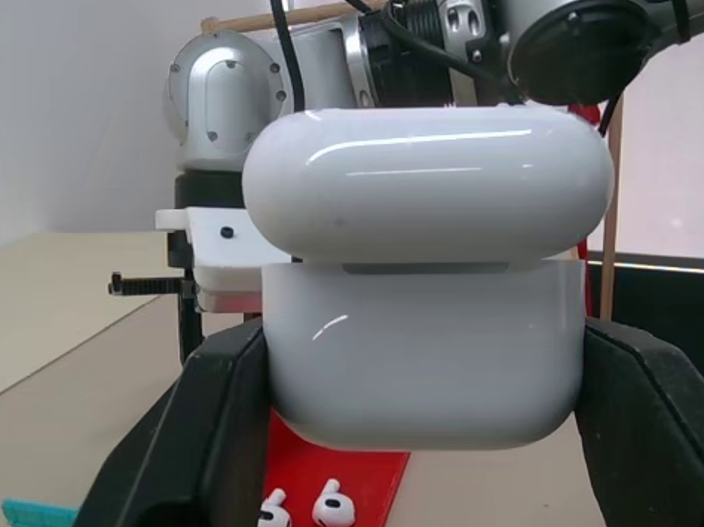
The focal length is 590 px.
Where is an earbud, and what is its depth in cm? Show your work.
Pixel: (334, 511)
Edges: (315, 504), (352, 504)
Span in the image = 352 - 315 = 37 px
Actual span ≈ 1.5 cm
Depth = focal length * actual span / span in the image = 590 * 1.5 / 37 = 23.9 cm
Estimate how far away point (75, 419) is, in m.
0.356
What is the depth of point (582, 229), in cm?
7.9
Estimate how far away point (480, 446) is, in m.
0.089
